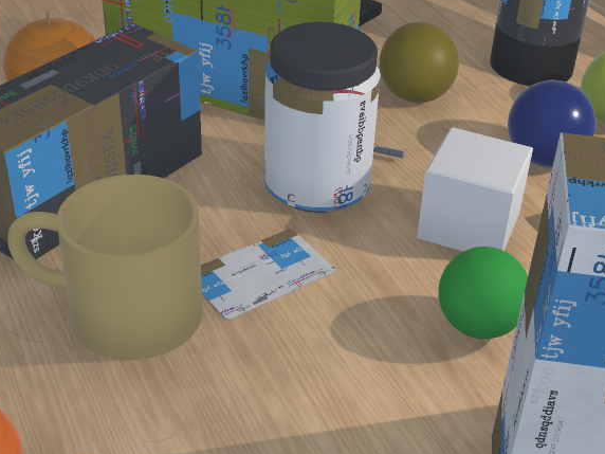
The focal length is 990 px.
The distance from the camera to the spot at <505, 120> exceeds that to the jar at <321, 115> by 7 inches.
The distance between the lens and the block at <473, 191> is 26 inches.
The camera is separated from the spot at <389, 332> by 24 inches.
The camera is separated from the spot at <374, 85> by 26 inches.
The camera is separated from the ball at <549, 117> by 28 inches.
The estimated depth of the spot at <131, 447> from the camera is 21 inches.
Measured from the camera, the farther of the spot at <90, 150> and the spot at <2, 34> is the spot at <2, 34>.
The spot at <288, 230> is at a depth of 27 inches.
